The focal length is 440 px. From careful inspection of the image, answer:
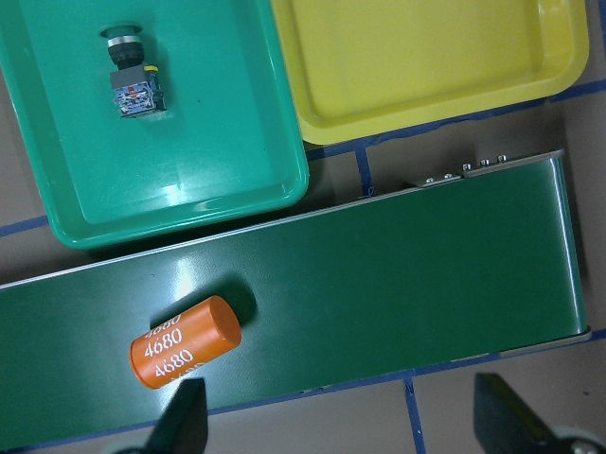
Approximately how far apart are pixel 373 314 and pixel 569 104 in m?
0.26

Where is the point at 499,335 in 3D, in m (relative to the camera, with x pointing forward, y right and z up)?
(0.367, 0.162, -0.090)

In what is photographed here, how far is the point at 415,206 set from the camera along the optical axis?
0.35m

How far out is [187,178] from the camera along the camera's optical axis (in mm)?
423

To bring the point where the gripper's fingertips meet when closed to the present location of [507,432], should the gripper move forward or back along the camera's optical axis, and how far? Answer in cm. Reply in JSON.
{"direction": "back", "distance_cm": 3.9}

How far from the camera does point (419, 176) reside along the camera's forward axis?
418 mm

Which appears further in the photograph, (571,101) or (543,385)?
(543,385)

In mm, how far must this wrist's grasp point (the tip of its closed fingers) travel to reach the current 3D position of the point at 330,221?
208

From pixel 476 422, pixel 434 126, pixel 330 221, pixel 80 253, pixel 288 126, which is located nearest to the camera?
pixel 476 422

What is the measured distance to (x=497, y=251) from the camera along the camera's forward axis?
35.6cm

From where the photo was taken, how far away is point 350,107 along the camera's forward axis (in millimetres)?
408

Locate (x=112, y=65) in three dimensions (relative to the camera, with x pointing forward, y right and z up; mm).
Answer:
(407, -178, 150)

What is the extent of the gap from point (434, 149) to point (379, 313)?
0.533 ft

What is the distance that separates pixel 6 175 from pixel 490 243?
1.491ft

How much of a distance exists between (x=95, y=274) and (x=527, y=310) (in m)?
0.36

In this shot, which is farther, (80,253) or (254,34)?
(80,253)

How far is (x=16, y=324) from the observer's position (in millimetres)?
385

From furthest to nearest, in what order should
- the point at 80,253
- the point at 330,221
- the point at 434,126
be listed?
the point at 80,253
the point at 434,126
the point at 330,221

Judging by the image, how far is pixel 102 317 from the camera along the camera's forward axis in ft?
1.26

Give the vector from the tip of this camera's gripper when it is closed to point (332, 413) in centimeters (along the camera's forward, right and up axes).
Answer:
(30.4, 1.8, -13.9)

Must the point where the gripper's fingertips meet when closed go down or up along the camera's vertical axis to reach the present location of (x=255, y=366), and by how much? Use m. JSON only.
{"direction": "down", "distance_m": 0.064}

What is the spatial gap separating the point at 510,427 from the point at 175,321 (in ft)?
0.97

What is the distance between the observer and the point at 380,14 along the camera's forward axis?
0.39 m

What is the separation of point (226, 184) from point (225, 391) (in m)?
0.19

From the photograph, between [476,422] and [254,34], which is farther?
[254,34]

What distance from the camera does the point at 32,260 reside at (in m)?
0.45

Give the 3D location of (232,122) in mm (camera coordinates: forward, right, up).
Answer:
(411, -68, 98)
